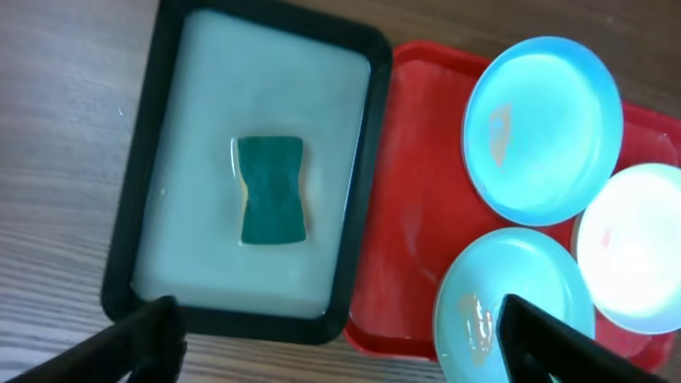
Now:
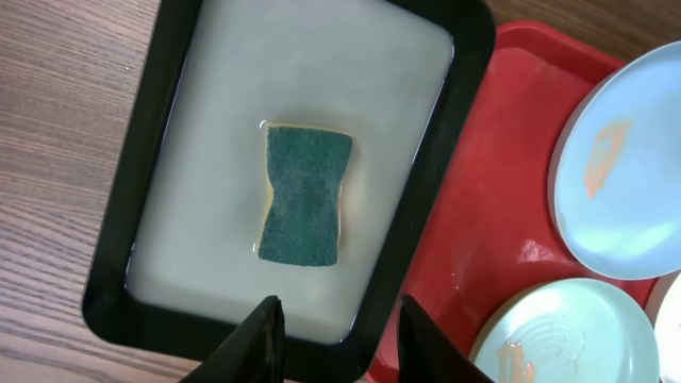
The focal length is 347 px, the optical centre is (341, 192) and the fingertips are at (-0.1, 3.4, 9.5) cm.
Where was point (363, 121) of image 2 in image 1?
[309, 128]
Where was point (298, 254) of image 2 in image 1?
[273, 235]
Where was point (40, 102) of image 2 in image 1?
[54, 147]
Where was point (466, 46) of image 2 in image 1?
[376, 61]
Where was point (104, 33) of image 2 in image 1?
[102, 89]
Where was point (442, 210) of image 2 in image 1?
[385, 189]
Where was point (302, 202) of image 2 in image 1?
[271, 193]
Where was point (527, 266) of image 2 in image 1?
[464, 227]
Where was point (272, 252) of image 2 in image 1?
[252, 237]
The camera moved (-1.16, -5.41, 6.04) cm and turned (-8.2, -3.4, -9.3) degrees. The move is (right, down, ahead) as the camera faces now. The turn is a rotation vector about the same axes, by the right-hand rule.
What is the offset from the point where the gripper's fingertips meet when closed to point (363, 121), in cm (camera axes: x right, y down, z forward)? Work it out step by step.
Match in image 1: (309, 128)
Lens distortion: small
Corrected for the turn = (309, 128) rotated by (8.2, 3.4, 9.3) degrees = (344, 72)
Parallax in y = 72 − 121 = -49 px
Pixels from centre = 72 − 192 = -120 px
Depth = (focal length × move down − pixels from centre × move ahead) / parallax = (347 × (-5.41) − (-120) × 6.04) / (-49) = (-1877.27 − (-724.8)) / (-49) = -1152.47 / (-49) = 23.5 cm
Right of the camera = (x − centre x) × depth / focal length = (363 − 341) × 23.5 / 347 = 1.5 cm
Down from the camera = (y − centre y) × depth / focal length = (121 − 192) × 23.5 / 347 = -4.8 cm
From the fingertips = (right, down, depth) − fingertips = (1.5, -4.8, 23.5) − (-0.1, 3.4, 9.5) = (1.6, -8.2, 14.0) cm
Between the fingers? no
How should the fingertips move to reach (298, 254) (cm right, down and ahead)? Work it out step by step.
Match in image 1: (273, 235)
Lens distortion: small
Corrected for the turn = (273, 235) rotated by (8.2, 3.4, 9.3) degrees = (292, 175)
Parallax in y = 175 − 254 = -79 px
Pixels from centre = 175 − 192 = -17 px
Depth = (focal length × move down − pixels from centre × move ahead) / parallax = (347 × (-5.41) − (-17) × 6.04) / (-79) = (-1877.27 − (-102.68)) / (-79) = -1774.59 / (-79) = 22.5 cm
Right of the camera = (x − centre x) × depth / focal length = (298 − 341) × 22.5 / 347 = -2.8 cm
Down from the camera = (y − centre y) × depth / focal length = (254 − 192) × 22.5 / 347 = 4.0 cm
From the fingertips = (right, down, depth) − fingertips = (-2.8, 4.0, 22.5) − (-0.1, 3.4, 9.5) = (-2.7, 0.6, 13.0) cm
Between the fingers? no
